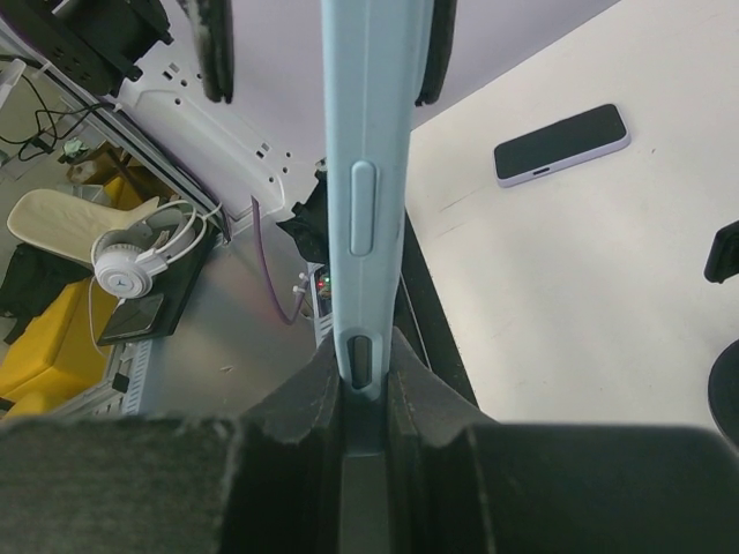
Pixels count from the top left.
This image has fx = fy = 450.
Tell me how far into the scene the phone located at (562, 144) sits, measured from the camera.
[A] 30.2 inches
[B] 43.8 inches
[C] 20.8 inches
C
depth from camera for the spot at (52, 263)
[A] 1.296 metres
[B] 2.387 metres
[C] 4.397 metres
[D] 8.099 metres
B
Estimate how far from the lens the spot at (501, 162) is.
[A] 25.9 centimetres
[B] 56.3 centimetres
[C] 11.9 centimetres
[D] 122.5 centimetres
B
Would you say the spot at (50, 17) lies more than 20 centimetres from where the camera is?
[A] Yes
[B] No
A
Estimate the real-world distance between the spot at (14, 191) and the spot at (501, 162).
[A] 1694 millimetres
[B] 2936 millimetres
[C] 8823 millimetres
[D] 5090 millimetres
B
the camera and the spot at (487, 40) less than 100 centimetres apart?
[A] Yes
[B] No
A
